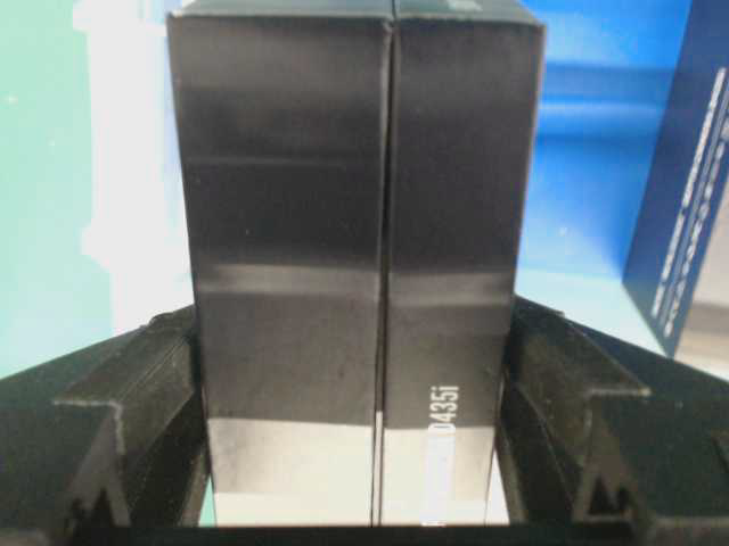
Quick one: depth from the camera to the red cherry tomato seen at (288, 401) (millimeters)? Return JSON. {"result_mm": null}
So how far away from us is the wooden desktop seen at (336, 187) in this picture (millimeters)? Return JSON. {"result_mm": null}
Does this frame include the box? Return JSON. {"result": true}
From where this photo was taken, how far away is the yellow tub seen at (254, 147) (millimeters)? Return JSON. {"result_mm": null}
